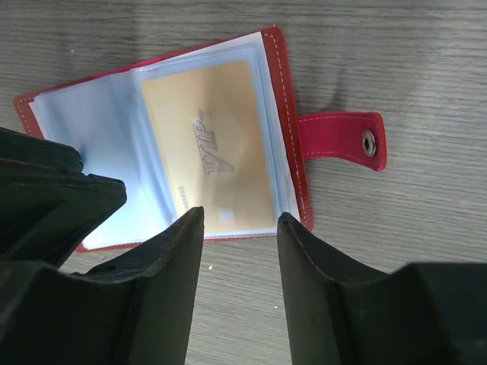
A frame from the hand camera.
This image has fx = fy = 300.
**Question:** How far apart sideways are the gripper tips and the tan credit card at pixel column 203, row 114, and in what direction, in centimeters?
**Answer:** left 1.7 cm

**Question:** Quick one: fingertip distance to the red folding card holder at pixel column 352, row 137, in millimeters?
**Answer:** around 66 mm

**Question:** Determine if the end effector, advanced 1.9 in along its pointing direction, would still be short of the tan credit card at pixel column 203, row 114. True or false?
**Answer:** false

